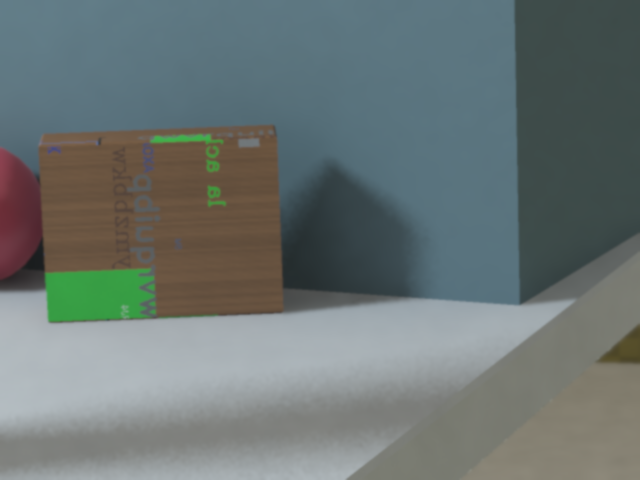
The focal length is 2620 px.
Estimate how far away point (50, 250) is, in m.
0.967
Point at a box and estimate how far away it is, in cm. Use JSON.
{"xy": [161, 223], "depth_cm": 96.7}
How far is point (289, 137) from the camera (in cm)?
100.5
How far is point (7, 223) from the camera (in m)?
1.016
